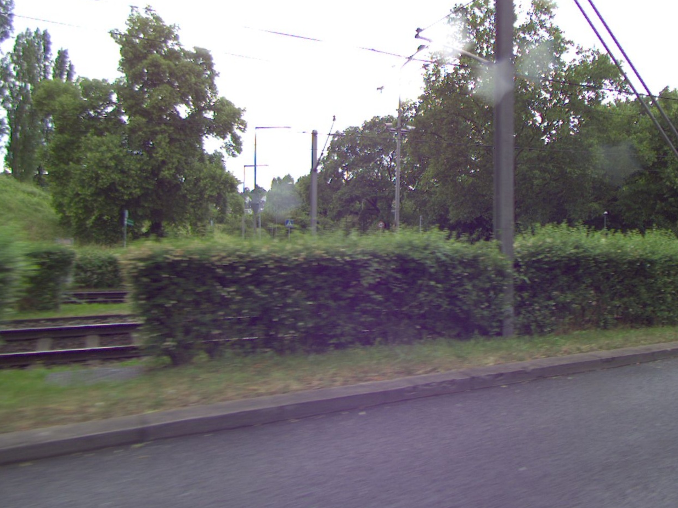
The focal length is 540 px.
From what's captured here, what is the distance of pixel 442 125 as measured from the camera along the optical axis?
34133 mm

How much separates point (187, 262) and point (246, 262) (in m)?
0.63

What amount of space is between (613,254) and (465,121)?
27738 millimetres

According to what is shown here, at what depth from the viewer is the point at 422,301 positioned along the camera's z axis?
23.9 feet

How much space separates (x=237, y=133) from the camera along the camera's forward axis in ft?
121

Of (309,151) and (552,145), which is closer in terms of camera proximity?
(309,151)

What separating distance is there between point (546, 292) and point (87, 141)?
99.7ft

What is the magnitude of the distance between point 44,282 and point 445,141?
27.8m

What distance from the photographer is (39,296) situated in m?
10.3

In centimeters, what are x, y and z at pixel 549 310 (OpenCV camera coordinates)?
(324, 83, 817)

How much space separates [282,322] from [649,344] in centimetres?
463

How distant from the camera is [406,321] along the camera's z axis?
7225 millimetres

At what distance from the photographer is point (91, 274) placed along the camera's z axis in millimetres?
16629

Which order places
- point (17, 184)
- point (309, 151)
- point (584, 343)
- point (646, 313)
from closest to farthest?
point (584, 343) < point (646, 313) < point (309, 151) < point (17, 184)

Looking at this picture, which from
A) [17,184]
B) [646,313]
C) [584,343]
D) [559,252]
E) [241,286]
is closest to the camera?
[241,286]

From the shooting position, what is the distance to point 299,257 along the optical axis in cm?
639

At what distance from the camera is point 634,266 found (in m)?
8.89

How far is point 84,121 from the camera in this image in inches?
1351

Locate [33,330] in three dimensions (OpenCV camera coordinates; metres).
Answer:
(-4.63, 1.11, 8.45)

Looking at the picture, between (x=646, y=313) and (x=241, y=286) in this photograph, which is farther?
(x=646, y=313)

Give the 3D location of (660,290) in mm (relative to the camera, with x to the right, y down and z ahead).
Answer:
(5549, 608, 9105)

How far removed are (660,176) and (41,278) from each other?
116 feet

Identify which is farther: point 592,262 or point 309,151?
point 309,151
